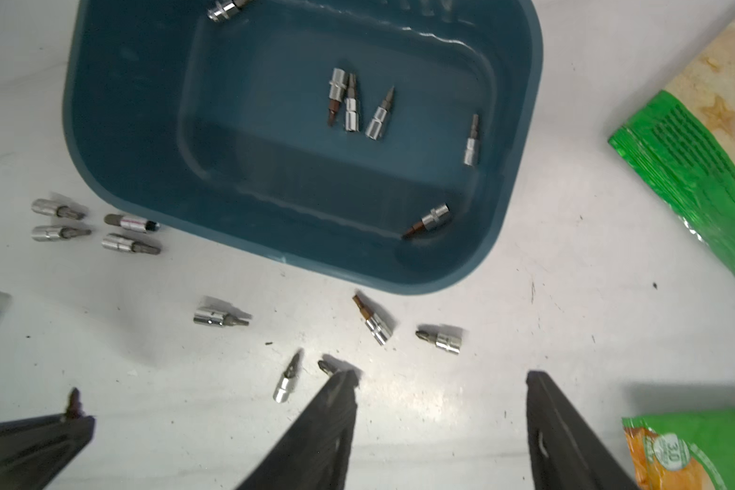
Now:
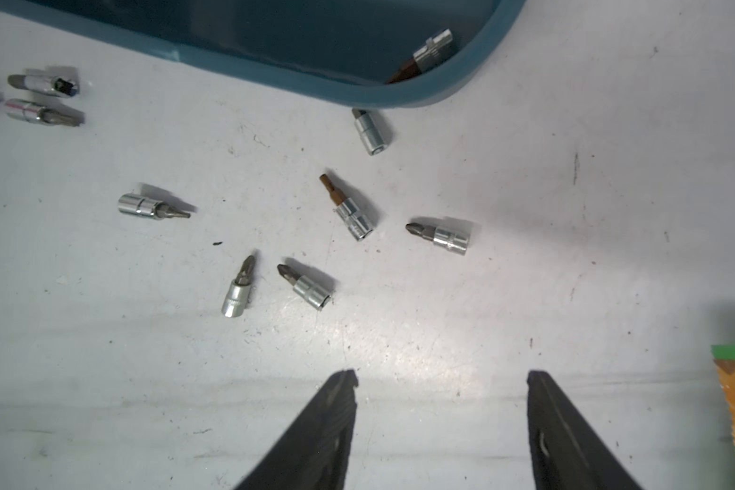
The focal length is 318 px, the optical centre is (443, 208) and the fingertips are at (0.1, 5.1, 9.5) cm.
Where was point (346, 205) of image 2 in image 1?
[373, 319]
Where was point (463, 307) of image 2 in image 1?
[456, 390]
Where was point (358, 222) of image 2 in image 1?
[382, 331]
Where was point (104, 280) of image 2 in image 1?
[170, 373]
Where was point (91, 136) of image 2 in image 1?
[168, 260]
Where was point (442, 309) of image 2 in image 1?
[440, 391]
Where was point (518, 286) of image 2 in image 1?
[495, 374]
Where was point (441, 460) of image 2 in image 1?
out of view
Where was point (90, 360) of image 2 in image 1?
[152, 438]
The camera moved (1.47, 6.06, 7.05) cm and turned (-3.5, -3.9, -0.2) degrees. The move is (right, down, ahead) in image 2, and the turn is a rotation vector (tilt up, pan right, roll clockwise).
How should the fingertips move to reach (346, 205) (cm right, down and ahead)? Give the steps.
Match in image 1: (373, 319)
Lens distortion: small, but non-square pixels can throw off triangulation
Depth by eye ≈ 16.1 cm
Right of the camera = (x - centre x) × depth / focal length = (346 - 443) × 16.1 / 318 = -4.9 cm
Down from the camera = (y - centre y) × depth / focal length = (205 - 208) × 16.1 / 318 = -0.2 cm
From the fingertips = (right, down, depth) - fingertips = (-4.9, -0.2, 16.1) - (0.1, 5.1, 9.5) = (-5.0, -5.3, 6.6) cm
Between the fingers? no
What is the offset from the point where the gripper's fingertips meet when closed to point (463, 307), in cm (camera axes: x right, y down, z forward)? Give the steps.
Match in image 1: (456, 390)
Lens distortion: small, but non-square pixels can throw off triangulation
Depth by eye ≈ 16.7 cm
Right of the camera ≈ 1.1 cm
Down from the camera ≈ 4.9 cm
From the fingertips = (right, down, depth) - fingertips = (1.1, 4.9, 16.7) - (0.1, 5.1, 9.5) = (1.0, -0.2, 7.2) cm
Between the fingers? no
